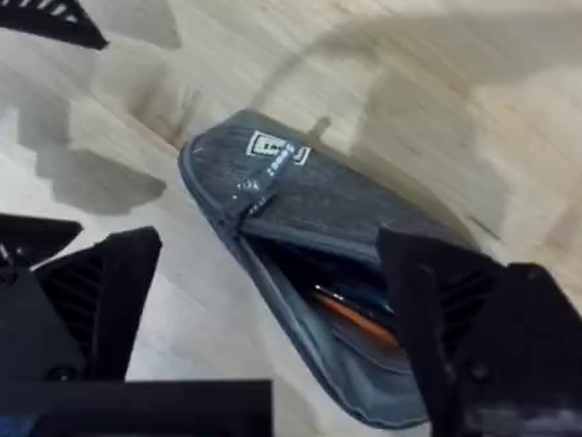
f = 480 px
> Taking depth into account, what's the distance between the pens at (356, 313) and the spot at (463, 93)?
16.2 cm
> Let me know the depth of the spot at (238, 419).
9.5 cm
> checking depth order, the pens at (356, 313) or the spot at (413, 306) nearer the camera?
The spot at (413, 306)
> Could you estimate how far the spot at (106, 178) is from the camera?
36.5 cm
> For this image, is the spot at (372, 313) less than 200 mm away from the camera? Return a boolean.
False
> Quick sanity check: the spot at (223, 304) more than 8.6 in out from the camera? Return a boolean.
True
